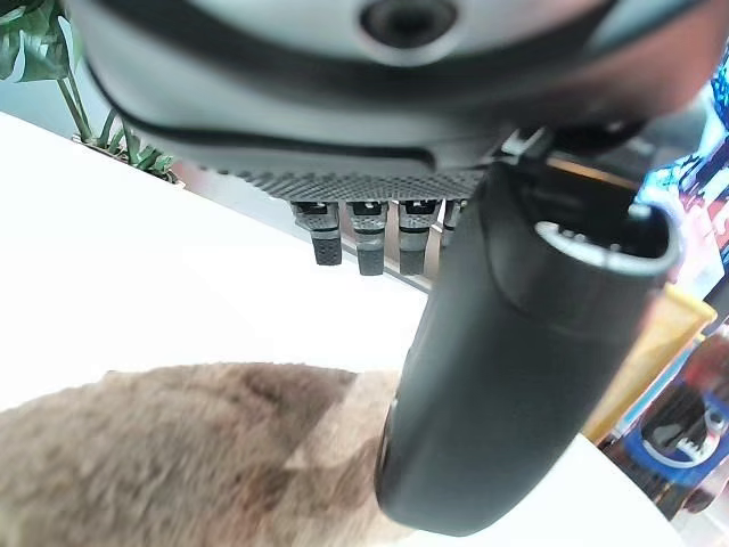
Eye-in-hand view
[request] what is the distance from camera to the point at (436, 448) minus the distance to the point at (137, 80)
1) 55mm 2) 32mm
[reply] 2)
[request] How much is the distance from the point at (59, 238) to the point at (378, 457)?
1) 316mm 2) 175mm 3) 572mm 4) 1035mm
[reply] 2)
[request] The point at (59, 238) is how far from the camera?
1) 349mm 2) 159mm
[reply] 2)
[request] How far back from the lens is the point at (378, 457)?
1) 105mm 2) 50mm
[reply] 1)
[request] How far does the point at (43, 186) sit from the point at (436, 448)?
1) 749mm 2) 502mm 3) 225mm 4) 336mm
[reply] 3)
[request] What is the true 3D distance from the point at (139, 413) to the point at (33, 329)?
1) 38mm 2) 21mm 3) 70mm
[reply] 3)
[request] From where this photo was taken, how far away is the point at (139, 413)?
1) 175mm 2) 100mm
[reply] 2)
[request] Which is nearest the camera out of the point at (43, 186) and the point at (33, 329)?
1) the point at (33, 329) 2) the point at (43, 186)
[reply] 1)
